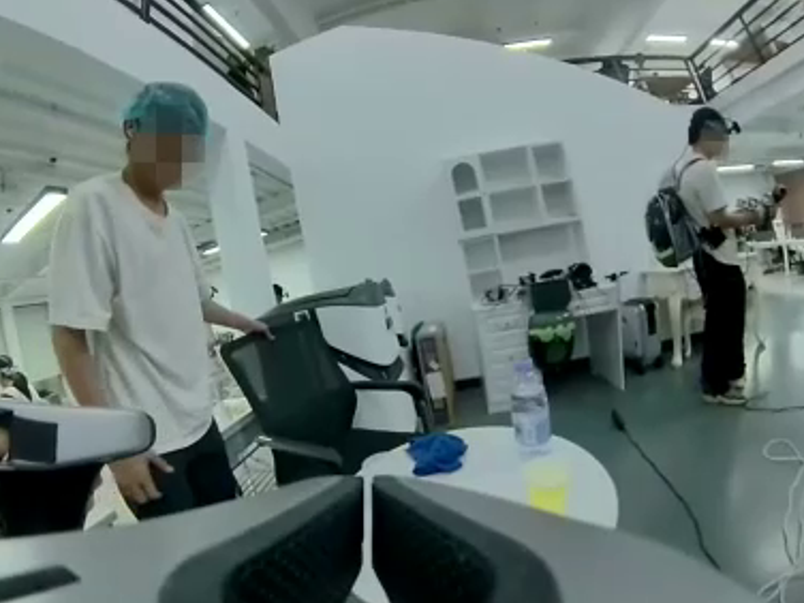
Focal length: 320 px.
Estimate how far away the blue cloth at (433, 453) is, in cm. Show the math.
True size ≈ 10.9 cm
Edges: (414, 457), (467, 448)
Size in the image = √((467 − 414)² + (457 − 448)²) = 54 px
Depth = focal length × true size / size in the image = 320 × 10.9 / 54 = 64.6 cm
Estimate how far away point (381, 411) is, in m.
1.435
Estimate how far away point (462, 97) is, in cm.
233.3
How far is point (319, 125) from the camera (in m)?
2.655
